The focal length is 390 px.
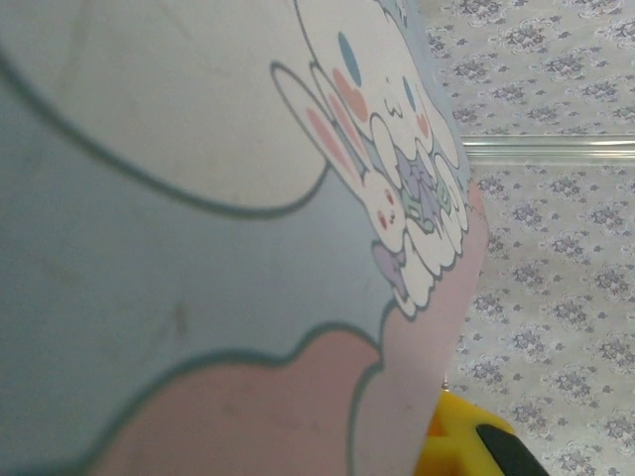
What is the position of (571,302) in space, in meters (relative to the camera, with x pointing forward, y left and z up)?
(0.659, -0.427, -0.110)

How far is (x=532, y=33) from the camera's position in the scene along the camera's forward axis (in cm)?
52.1

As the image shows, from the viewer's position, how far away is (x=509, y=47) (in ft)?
1.79

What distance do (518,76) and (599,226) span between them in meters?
0.31

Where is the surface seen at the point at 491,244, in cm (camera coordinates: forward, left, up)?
(72.1, -31.4, -1.1)

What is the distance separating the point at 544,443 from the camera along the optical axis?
23.84 inches

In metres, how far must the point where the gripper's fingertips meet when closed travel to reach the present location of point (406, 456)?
0.04

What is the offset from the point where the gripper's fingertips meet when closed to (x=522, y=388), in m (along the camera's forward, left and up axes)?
(0.543, -0.329, -0.212)

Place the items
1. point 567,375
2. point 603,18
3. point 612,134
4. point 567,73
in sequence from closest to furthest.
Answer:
point 603,18 → point 567,73 → point 567,375 → point 612,134

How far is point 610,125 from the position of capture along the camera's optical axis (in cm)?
67.2

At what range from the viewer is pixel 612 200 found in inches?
27.25

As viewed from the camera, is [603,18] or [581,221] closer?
[603,18]

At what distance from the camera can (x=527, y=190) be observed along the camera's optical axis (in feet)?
2.41

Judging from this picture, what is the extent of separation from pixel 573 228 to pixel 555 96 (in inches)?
9.27

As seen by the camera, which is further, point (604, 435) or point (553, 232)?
point (553, 232)

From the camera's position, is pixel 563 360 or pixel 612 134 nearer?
pixel 563 360

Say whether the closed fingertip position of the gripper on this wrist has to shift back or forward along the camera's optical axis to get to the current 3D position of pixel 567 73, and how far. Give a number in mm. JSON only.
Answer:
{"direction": "forward", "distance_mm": 486}

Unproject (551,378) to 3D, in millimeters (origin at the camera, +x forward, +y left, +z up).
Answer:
(631, -375, -229)

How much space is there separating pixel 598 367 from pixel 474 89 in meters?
0.49

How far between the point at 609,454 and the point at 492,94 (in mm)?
590

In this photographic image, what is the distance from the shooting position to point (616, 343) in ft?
2.05

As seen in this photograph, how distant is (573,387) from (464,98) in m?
0.51

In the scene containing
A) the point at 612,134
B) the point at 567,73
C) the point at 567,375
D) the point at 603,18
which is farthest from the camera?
the point at 612,134

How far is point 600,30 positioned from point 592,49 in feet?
0.11

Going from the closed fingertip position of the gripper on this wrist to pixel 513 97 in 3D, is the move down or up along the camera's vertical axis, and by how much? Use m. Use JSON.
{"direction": "up", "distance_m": 0.270}

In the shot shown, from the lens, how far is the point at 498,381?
64.8cm

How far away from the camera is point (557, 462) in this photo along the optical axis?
1.949 ft
